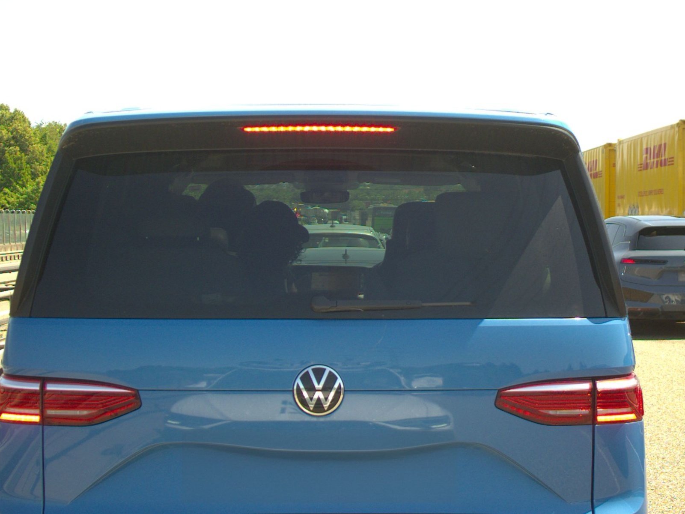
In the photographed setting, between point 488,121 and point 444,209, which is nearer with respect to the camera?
point 444,209

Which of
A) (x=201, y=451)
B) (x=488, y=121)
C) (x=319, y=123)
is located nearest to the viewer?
(x=201, y=451)

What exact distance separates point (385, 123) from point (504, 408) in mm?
1125

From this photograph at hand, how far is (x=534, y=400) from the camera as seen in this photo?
12.3 ft

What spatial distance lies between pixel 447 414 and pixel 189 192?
34.6 inches

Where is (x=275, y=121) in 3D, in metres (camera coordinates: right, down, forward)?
(-0.20, -0.40, 4.40)

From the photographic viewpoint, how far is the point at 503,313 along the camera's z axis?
12.7ft

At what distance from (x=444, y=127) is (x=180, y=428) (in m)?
1.03

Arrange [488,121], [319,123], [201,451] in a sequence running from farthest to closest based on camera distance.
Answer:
1. [319,123]
2. [488,121]
3. [201,451]

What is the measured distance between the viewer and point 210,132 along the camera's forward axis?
12.7 feet

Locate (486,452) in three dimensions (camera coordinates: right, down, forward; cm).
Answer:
(37, 49, 374)

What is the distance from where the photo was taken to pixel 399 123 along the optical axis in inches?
167

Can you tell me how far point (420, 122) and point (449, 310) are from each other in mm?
935

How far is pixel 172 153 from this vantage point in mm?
3801

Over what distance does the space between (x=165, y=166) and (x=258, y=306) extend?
44 cm

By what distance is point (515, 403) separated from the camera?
3.76 m

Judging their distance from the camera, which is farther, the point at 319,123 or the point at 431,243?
the point at 319,123

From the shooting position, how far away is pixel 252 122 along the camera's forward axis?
4.48 meters

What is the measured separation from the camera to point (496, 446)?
3738mm

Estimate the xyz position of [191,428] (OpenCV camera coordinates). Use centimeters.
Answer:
(-39, 43, 375)

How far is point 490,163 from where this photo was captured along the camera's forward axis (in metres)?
3.84

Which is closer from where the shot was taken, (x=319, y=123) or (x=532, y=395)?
(x=532, y=395)

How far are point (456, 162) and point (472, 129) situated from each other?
0.19m
